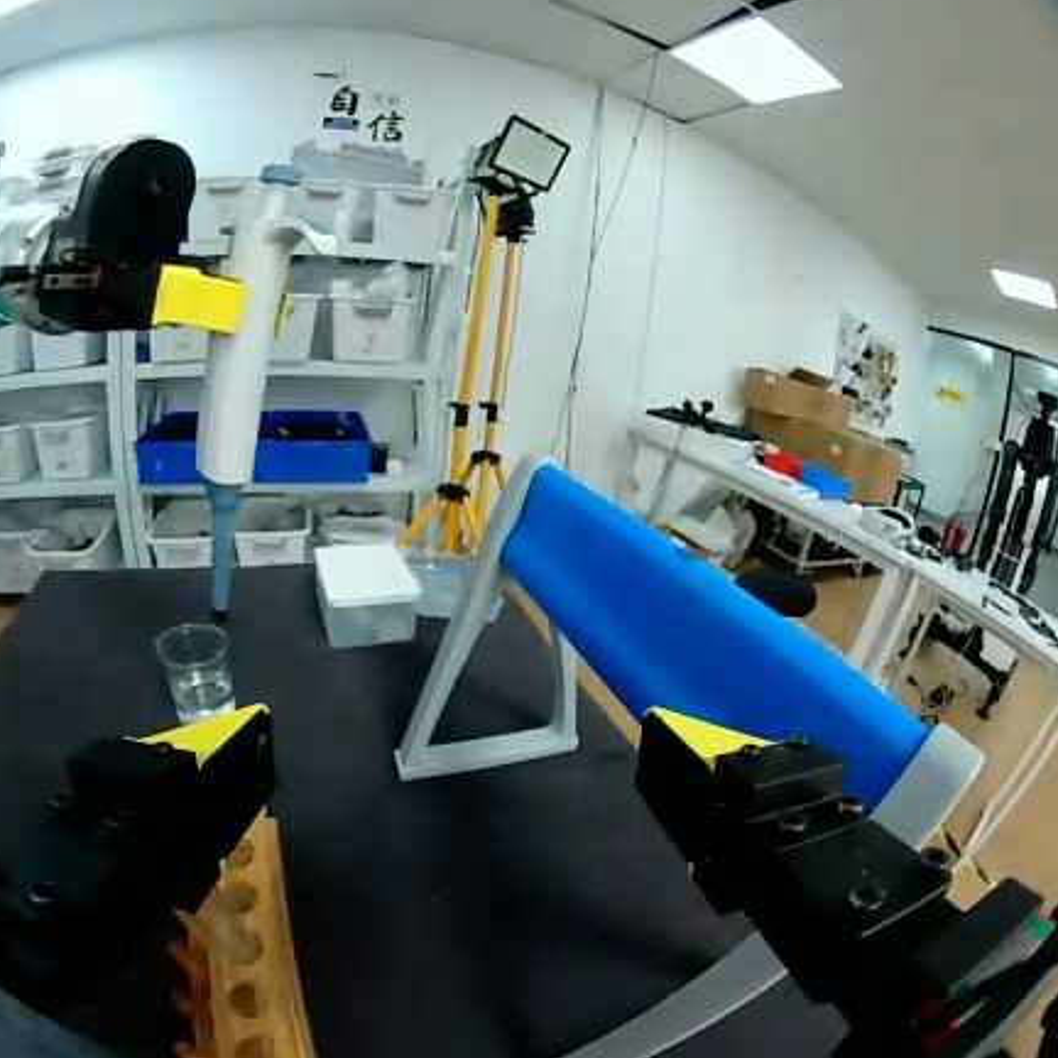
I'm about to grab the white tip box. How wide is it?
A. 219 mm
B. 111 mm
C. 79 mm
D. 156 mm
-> B.
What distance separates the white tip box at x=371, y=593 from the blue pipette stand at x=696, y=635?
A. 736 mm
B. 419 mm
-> B.
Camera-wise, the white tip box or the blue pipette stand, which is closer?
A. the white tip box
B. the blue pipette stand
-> B.
